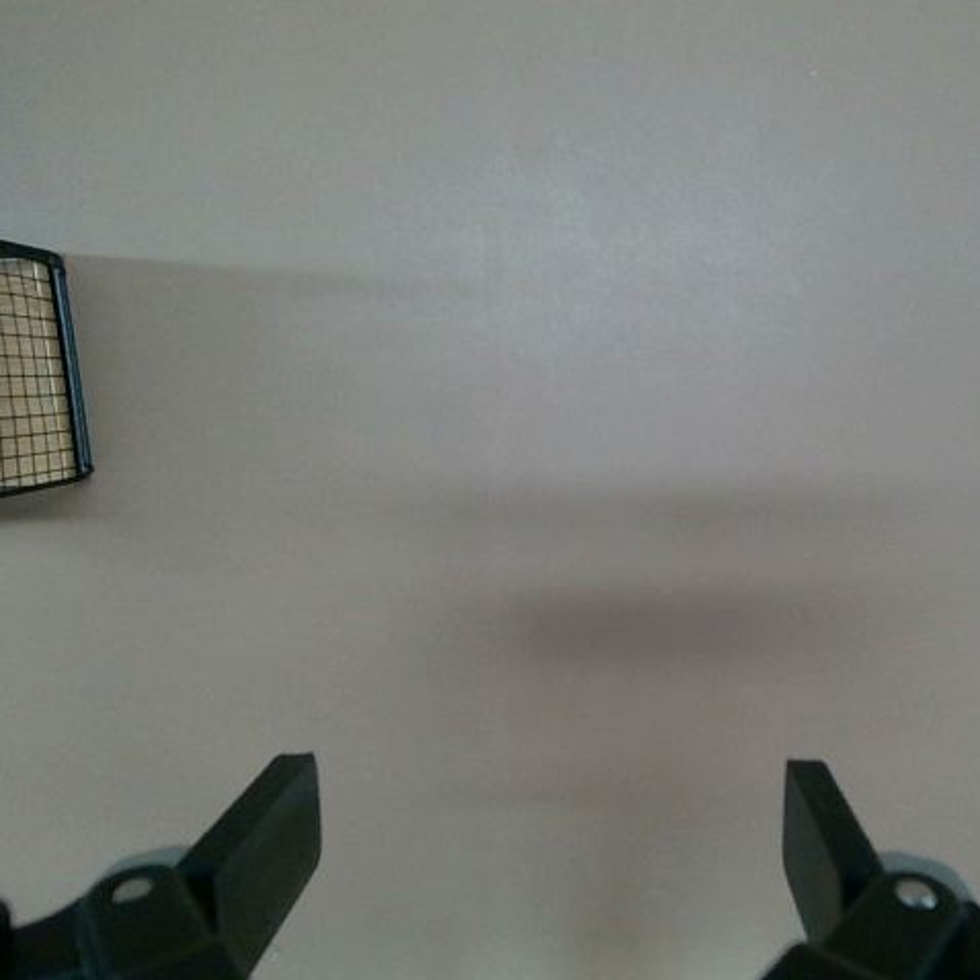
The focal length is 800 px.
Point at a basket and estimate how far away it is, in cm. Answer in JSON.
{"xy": [15, 365], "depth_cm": 50.3}
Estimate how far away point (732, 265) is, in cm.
54.1
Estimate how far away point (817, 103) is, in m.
0.524
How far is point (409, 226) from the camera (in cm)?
54.0
